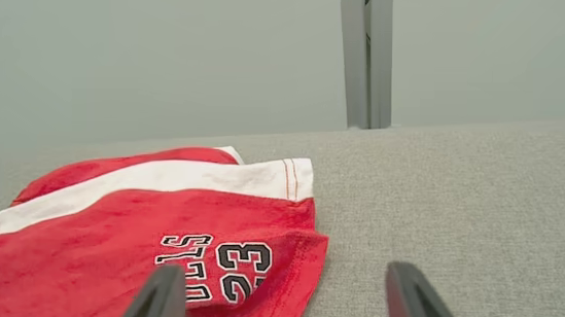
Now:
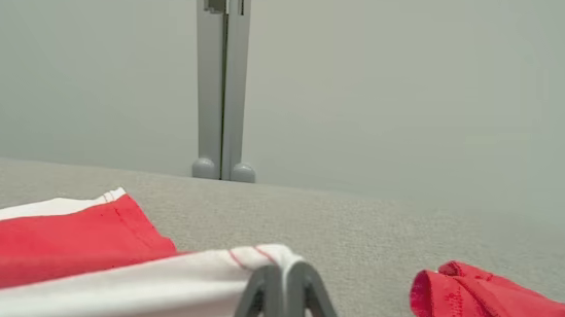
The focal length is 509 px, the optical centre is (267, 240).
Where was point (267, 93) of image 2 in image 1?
[414, 50]
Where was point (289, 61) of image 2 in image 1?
[436, 13]
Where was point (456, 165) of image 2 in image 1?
out of view
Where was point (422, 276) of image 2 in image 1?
out of view
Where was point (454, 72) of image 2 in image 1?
out of view
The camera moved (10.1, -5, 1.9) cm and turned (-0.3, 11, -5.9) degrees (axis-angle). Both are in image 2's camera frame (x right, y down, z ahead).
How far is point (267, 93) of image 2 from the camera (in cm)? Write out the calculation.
Match in image 1: (414, 50)
Lens distortion: small
With the camera's turn undone = (414, 50) rotated by (0.3, -11, 5.9) degrees = (331, 65)
Disparity in x = 331 - 267 = 64 px
Pixels from centre = 331 - 267 = 64 px
Depth = (focal length * move right - pixels from centre * move ahead) / disparity = (509 * 10.1 - 64 * 1.9) / 64 = (5140.9 - 121.6) / 64 = 5019.3 / 64 = 78.4 cm
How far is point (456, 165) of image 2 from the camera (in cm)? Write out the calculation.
Match in image 1: out of view, so can't triangulate
Depth by eye: about 80.0 cm
